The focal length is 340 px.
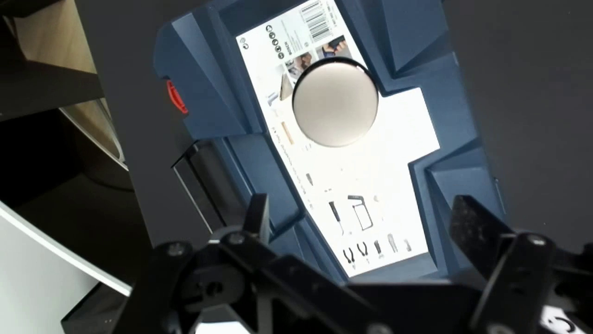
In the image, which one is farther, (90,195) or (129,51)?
(90,195)

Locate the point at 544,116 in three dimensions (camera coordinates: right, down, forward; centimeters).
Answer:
(29.7, -6.3, 41.0)

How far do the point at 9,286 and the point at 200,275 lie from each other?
1055mm

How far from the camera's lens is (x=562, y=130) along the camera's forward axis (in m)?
0.414

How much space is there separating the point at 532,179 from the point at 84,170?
1368mm

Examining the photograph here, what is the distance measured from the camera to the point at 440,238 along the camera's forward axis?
1.231 ft

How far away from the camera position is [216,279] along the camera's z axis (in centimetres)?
11.2

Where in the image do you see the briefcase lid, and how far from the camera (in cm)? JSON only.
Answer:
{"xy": [208, 79], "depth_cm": 33.6}

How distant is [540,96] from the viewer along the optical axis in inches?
15.88

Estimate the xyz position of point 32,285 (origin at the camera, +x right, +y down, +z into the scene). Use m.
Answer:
(-0.713, 0.312, 0.912)

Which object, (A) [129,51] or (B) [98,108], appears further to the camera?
(B) [98,108]

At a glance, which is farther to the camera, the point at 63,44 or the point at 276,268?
the point at 63,44

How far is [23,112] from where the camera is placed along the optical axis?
0.668 meters

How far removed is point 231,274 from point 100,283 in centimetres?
121.2

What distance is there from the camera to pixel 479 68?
15.64 inches

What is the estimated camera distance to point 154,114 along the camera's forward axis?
0.444 metres

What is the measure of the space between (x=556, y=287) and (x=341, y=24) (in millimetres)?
265

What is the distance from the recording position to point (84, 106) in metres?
1.136
